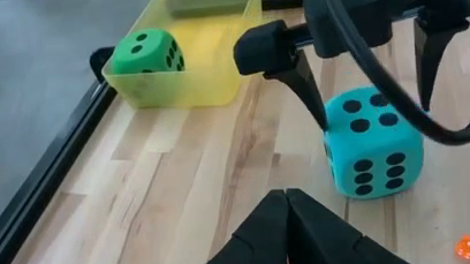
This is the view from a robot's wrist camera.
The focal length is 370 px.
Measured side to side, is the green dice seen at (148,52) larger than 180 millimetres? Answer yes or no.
no
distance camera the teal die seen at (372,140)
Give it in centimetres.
It's about 31.7 centimetres away.
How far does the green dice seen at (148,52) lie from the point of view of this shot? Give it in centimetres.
The camera is 49.2 centimetres from the green dice seen at (148,52).
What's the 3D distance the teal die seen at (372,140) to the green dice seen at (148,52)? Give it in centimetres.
Close to 31.8 centimetres.
